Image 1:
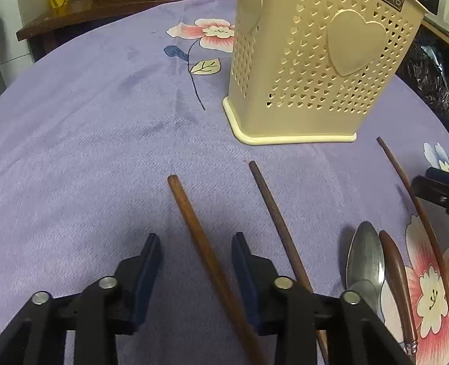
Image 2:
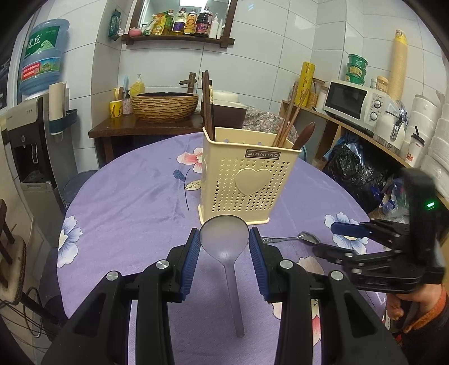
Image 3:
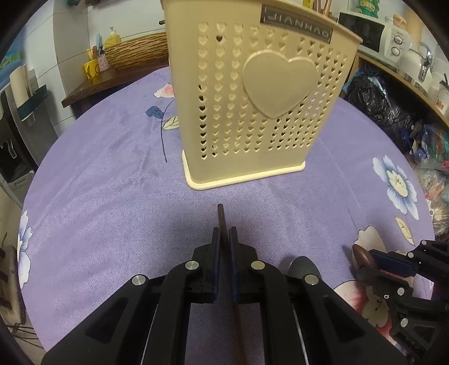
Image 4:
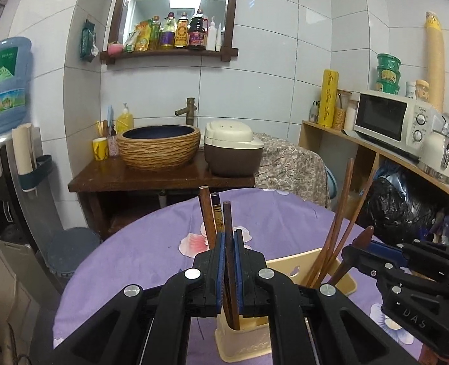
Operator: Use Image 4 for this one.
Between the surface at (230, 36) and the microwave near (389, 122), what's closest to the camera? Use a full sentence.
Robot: Of the surface at (230, 36) and the microwave near (389, 122), the camera is closer to the microwave near (389, 122).
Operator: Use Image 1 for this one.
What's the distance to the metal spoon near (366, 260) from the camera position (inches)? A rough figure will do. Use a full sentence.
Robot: The depth at the metal spoon near (366, 260) is 5 inches.
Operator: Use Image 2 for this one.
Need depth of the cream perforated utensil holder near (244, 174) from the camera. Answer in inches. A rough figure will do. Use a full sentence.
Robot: The cream perforated utensil holder near (244, 174) has a depth from the camera of 9 inches.
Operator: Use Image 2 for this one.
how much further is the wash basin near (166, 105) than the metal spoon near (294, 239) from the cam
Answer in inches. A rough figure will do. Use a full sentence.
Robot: How much farther the wash basin near (166, 105) is than the metal spoon near (294, 239) from the camera: 17 inches.
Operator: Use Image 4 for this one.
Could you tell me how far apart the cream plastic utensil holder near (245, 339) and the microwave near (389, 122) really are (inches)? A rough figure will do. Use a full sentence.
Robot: Taking depth into account, the cream plastic utensil holder near (245, 339) and the microwave near (389, 122) are 39 inches apart.
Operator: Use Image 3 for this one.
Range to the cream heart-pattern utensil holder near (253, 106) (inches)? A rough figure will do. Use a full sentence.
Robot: The camera is separated from the cream heart-pattern utensil holder near (253, 106) by 4 inches.
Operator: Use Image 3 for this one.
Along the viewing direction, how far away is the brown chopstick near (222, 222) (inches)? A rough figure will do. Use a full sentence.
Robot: From where the picture was taken, the brown chopstick near (222, 222) is about 5 inches away.
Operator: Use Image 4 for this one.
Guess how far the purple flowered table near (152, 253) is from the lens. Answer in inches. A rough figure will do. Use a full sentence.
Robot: The purple flowered table near (152, 253) sits 15 inches from the camera.
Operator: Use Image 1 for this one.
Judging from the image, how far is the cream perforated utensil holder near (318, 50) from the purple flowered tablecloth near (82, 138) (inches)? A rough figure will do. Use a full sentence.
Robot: In the real scene, the cream perforated utensil holder near (318, 50) and the purple flowered tablecloth near (82, 138) are separated by 7 inches, point to point.
